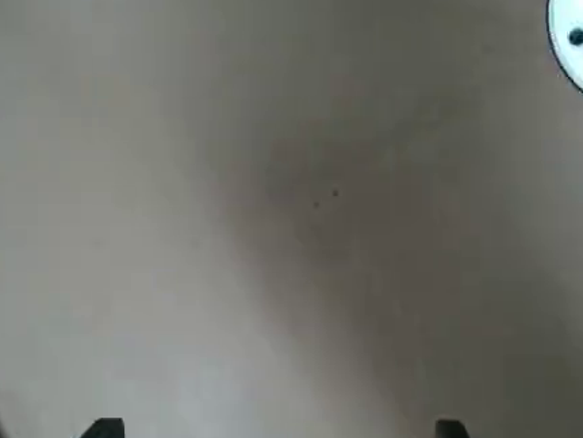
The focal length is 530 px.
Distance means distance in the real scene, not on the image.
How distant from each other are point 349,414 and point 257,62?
27.0cm

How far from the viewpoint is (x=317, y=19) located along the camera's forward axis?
15.49 inches

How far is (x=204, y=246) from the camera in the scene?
1.271ft

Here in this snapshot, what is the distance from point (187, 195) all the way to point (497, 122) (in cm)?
23.7

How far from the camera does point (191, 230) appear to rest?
38.7cm

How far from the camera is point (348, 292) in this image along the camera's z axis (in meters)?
0.389

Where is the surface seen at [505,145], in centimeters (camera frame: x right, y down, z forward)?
(16.1, -5.5, 39.4)

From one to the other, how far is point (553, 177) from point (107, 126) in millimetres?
333

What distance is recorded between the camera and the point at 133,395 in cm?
38.4

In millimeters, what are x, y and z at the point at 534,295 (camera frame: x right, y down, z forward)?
(186, 59, 391)

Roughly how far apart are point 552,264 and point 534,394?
0.333 ft

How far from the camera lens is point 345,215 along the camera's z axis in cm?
39.0

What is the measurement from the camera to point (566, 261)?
0.392 m

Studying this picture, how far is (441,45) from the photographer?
1.299 feet

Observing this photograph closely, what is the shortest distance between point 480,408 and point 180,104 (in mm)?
321

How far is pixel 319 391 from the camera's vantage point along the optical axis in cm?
38.7

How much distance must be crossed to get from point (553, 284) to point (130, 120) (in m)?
0.339

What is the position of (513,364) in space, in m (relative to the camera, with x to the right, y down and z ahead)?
(0.170, 0.112, 0.389)
